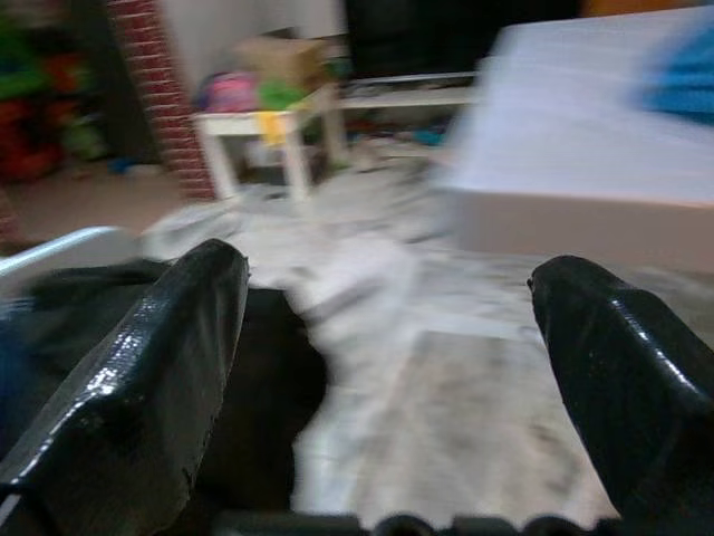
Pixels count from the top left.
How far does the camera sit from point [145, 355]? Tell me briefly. 0.061m from the camera.
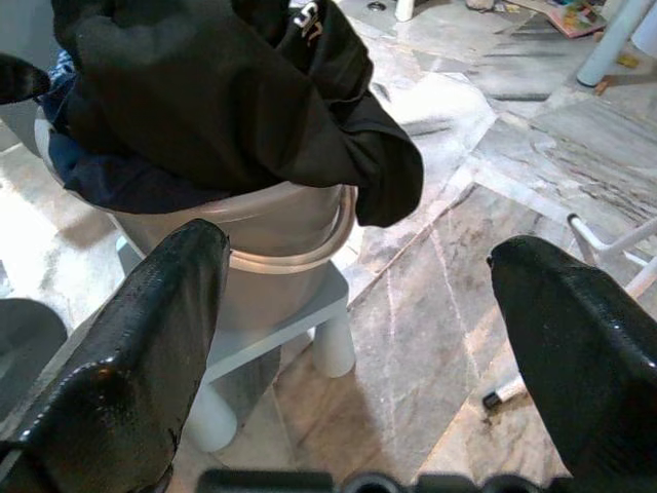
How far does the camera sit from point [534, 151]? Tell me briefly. 1.153m from the camera.
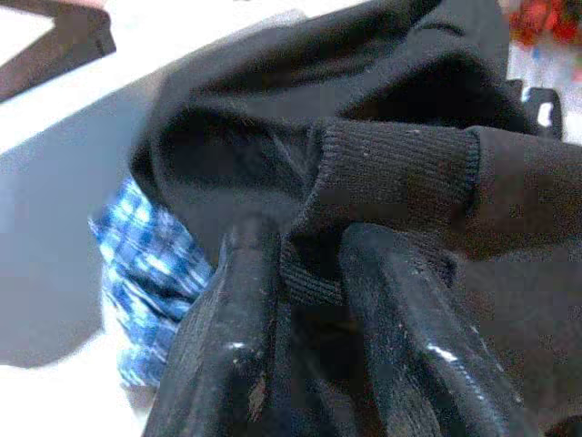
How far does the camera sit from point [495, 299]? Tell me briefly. 0.112m from the camera.
